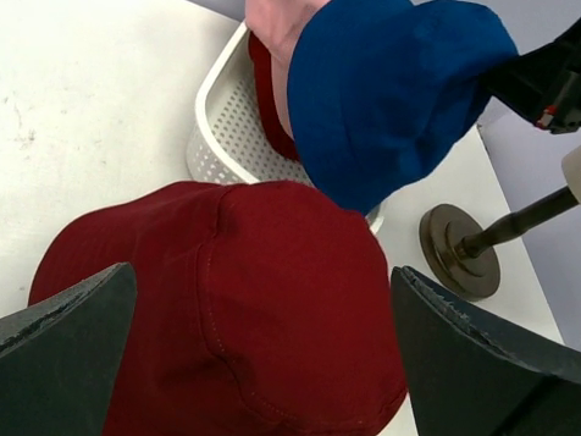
If you traced a finger across the picture starting from its left side, would it hit the red hat seen at 263,365 after the blue hat seen at 385,93?
no
If a fog effect that thickens with distance were added to this image, which of the red hat seen at 263,365 or the blue hat seen at 385,93 would stay more clearly visible?
the red hat
If the items were listed from top to bottom as they appear in the image, would the red hat seen at 263,365 come before the blue hat seen at 385,93?
no
If the red hat seen at 263,365 is going to bump into the blue hat seen at 385,93 by moving sideways, it has to move which way in the picture, left or right?
right
